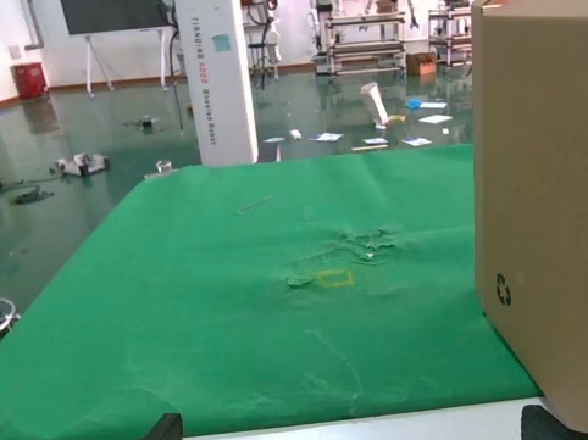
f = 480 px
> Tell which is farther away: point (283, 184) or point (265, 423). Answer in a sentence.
My answer is point (283, 184).
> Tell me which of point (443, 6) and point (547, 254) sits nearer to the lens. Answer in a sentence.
Point (547, 254) is closer.
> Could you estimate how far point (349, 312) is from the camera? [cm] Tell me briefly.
Roughly 41.2 cm.
